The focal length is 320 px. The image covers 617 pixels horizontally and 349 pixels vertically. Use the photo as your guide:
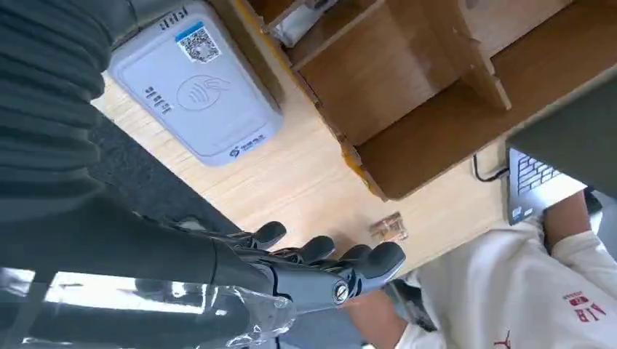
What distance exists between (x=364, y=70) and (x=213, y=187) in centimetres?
19.2

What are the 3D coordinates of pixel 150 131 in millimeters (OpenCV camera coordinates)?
(-139, -39, 274)

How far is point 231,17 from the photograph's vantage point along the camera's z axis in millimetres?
236

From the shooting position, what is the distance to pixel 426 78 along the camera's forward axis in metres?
0.284

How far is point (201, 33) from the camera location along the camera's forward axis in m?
0.214

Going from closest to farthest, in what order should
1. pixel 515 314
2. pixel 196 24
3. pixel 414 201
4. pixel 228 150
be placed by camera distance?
pixel 196 24 < pixel 228 150 < pixel 414 201 < pixel 515 314

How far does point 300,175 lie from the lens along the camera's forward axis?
354 mm

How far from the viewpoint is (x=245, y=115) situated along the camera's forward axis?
0.263 meters

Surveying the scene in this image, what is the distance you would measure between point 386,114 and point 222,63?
156 mm

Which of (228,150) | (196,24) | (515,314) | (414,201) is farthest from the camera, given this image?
(515,314)

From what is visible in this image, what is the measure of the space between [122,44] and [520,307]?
2.666 ft

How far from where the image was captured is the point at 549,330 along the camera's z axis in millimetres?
607

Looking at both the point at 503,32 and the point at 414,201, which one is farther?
the point at 414,201

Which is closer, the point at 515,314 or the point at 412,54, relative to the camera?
the point at 412,54

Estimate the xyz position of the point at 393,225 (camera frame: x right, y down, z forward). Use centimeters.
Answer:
(12.3, 7.2, 45.8)

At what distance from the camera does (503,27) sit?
0.266 metres

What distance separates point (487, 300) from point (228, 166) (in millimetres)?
677

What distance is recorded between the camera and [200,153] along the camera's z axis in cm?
27.1

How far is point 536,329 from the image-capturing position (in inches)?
24.37

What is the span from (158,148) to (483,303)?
73.8 cm

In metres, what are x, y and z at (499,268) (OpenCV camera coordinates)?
(0.444, 0.215, 0.727)
